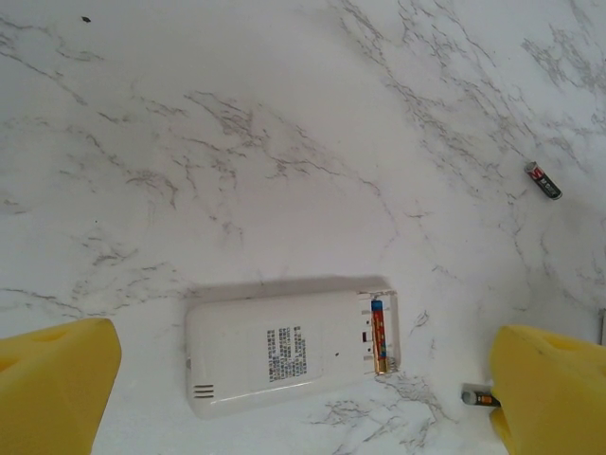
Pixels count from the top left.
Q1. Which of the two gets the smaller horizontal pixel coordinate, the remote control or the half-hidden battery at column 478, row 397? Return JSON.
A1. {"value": "the remote control"}

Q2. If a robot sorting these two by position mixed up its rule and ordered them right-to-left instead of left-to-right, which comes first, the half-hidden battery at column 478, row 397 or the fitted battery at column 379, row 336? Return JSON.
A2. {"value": "the half-hidden battery"}

